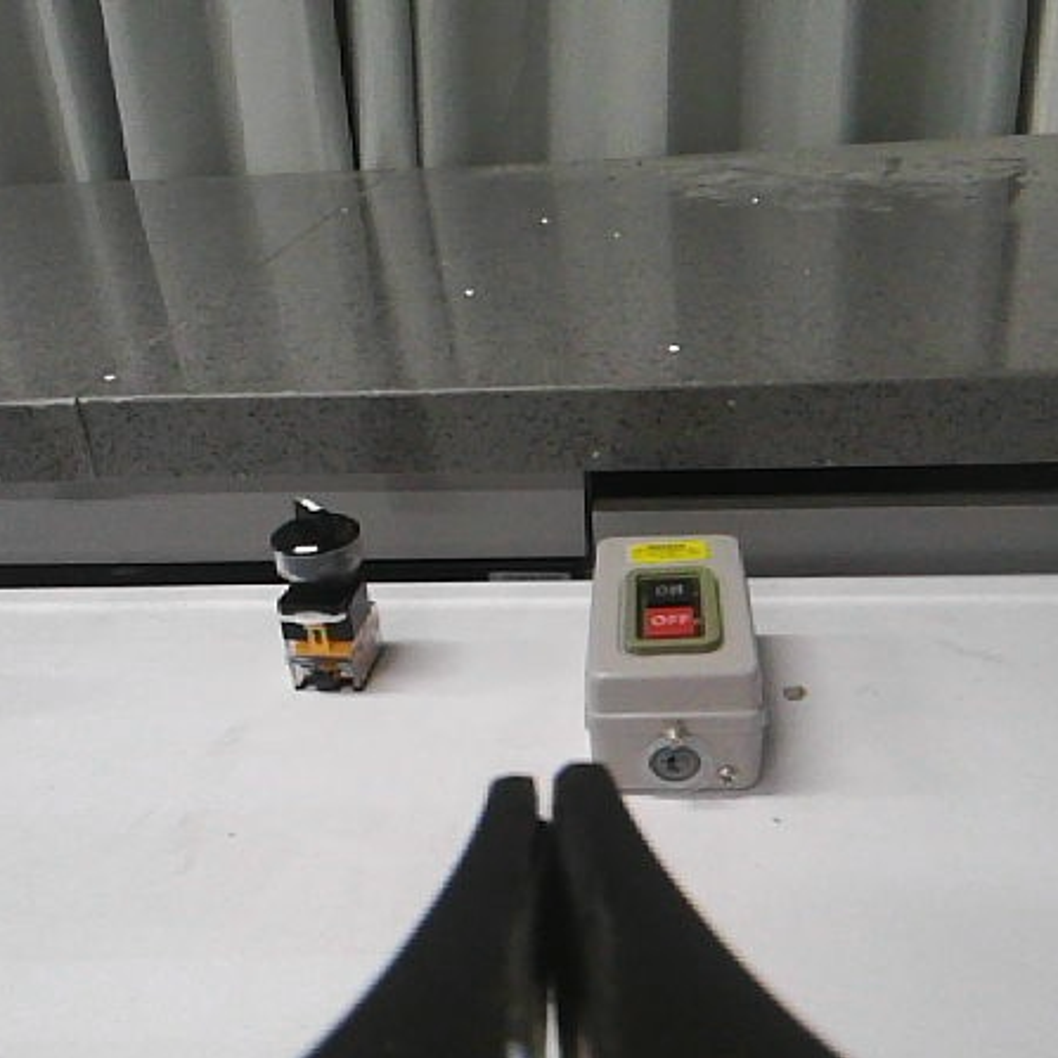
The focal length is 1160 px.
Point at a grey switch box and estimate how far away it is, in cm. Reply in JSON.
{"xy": [675, 715], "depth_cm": 38.0}
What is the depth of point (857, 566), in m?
0.527
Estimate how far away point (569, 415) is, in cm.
49.5
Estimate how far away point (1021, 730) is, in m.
0.418
